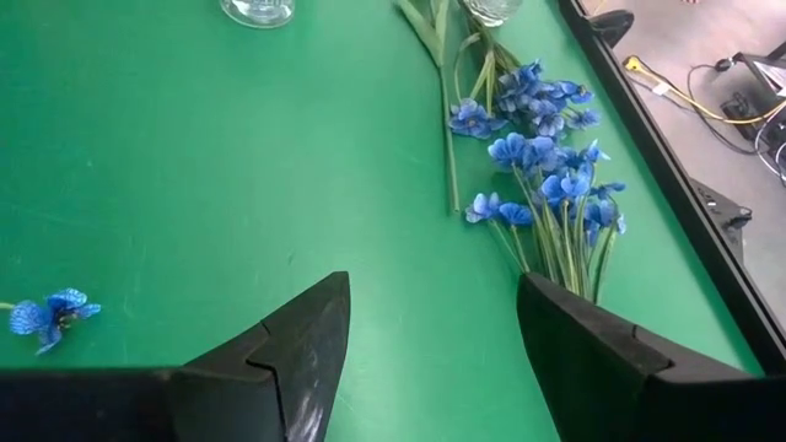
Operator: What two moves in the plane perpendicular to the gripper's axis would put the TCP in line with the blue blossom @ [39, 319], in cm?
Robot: left by 19.1 / down by 5.8
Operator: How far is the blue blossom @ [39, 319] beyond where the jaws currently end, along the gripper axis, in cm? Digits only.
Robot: 7.0
